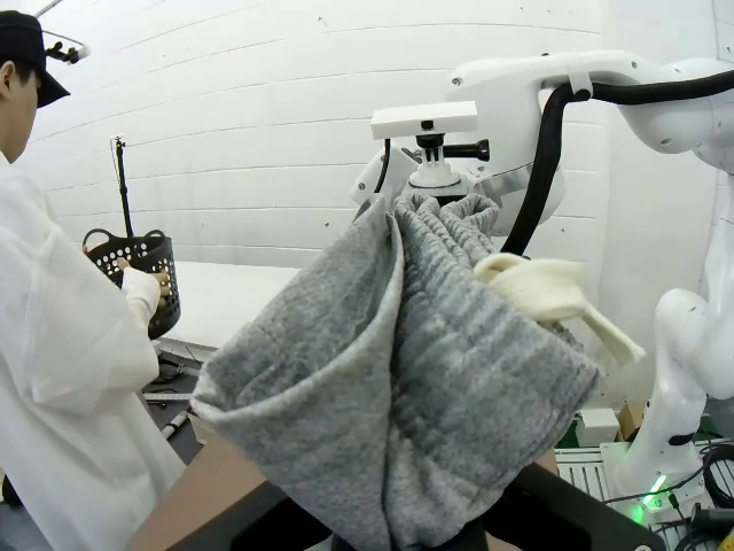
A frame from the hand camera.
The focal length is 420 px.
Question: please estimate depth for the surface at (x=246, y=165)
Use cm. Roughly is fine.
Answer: 183

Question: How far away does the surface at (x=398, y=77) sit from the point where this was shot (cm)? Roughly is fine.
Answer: 160

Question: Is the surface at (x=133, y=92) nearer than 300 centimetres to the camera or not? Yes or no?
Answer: Yes

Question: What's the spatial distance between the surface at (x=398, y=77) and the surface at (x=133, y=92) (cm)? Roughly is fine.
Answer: 139

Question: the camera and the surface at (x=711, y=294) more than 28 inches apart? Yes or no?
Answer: No

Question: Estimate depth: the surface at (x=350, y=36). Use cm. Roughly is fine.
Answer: 157

